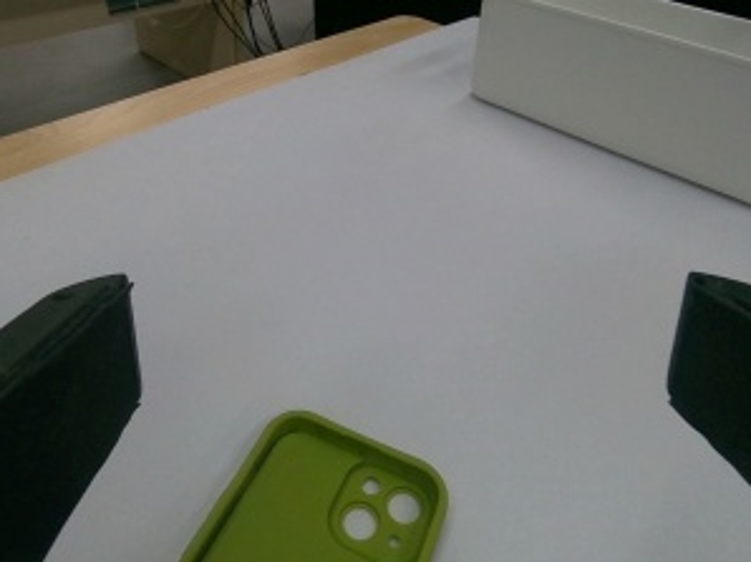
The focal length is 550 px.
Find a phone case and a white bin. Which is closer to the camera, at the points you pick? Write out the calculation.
Phone case: at (328, 500), depth ~ 20.8 cm
White bin: at (729, 99), depth ~ 35.7 cm
Comparison: 20.8 < 35.7
Closer: phone case
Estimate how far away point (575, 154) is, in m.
0.43
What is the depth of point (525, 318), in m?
0.29
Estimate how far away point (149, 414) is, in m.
0.23
